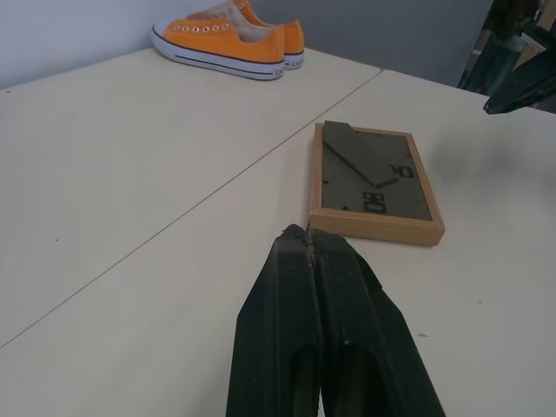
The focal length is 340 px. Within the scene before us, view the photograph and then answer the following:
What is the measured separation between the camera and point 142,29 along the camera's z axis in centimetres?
63.9

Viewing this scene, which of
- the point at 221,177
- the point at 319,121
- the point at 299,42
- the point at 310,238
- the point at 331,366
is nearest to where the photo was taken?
the point at 331,366

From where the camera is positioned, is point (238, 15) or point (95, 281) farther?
point (238, 15)

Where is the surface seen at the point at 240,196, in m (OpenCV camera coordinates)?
(-0.035, -0.013, 0.337)

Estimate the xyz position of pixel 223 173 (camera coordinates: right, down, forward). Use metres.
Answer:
(-0.056, -0.039, 0.364)

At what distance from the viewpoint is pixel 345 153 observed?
1.157ft

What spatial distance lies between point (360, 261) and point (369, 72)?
635 mm

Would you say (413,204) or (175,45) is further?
(175,45)

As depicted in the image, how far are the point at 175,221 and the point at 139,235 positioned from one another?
3.3 centimetres

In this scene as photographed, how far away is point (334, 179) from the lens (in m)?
0.33

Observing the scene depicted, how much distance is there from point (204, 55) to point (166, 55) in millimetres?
84

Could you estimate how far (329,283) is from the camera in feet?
0.22

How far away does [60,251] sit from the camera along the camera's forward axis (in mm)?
269

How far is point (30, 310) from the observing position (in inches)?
9.07

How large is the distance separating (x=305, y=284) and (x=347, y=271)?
0.01 m

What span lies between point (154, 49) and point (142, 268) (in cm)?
53.7

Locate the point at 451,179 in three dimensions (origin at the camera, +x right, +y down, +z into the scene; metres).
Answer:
(0.200, -0.035, 0.388)

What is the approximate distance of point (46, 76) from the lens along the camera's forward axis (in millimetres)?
532

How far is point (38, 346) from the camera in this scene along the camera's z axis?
214 mm

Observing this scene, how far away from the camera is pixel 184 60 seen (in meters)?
0.60

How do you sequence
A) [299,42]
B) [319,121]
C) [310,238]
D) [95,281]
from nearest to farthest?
[310,238]
[95,281]
[319,121]
[299,42]

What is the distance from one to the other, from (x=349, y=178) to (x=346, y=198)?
30 mm

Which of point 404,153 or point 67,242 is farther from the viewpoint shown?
point 404,153
